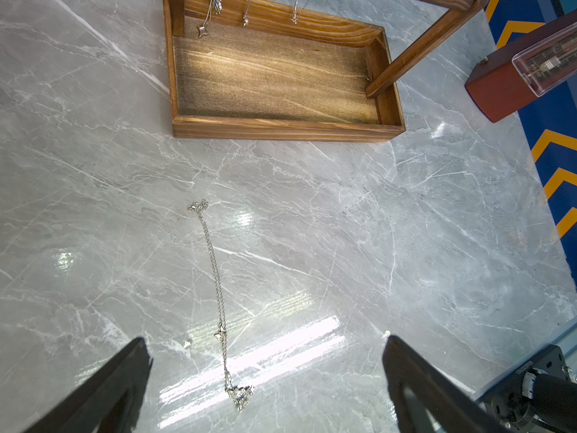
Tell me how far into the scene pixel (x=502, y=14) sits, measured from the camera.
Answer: Around 60.5 centimeters.
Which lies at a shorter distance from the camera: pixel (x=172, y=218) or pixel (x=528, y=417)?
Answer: Pixel (x=172, y=218).
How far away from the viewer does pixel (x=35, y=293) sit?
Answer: Around 18.8 centimeters.
